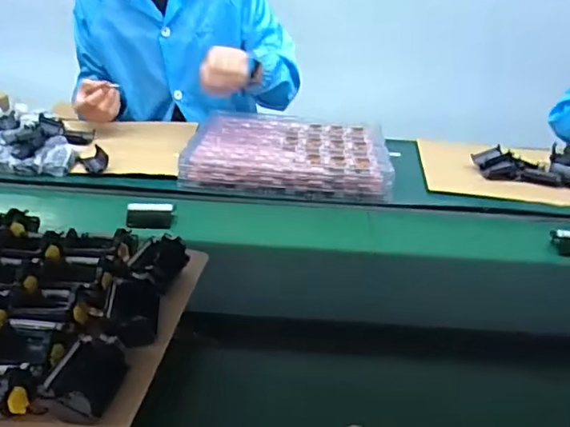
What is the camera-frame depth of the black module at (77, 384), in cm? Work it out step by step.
Edges: (119, 340), (57, 417)
Physical size across the view ≈ 8.5 cm
Size in the image = √((119 - 57)² + (417 - 340)²) = 99 px
Focal length ≈ 540 px
Distance from the camera = focal length · physical size / size in the image = 540 · 8.5 / 99 = 46.4 cm
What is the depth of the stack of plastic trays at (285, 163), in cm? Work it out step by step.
Edges: (181, 151), (393, 168)
Physical size across the view ≈ 41.3 cm
Size in the image = √((393 - 181)² + (168 - 151)²) = 213 px
Distance from the camera = focal length · physical size / size in the image = 540 · 41.3 / 213 = 104.7 cm
